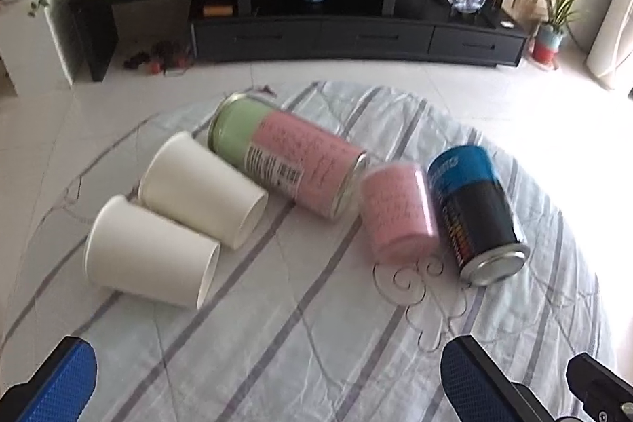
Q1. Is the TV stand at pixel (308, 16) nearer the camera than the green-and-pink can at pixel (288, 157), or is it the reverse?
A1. The green-and-pink can is the nearer one.

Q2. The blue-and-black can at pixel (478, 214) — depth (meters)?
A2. Depth: 0.303 m.

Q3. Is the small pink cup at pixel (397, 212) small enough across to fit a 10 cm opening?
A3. yes

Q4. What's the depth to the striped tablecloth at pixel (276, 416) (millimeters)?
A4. Depth: 268 mm.

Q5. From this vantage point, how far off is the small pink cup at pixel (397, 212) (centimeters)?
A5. 30.8 cm from the camera.

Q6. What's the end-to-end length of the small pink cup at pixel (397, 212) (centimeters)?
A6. Probably 8.4 cm.

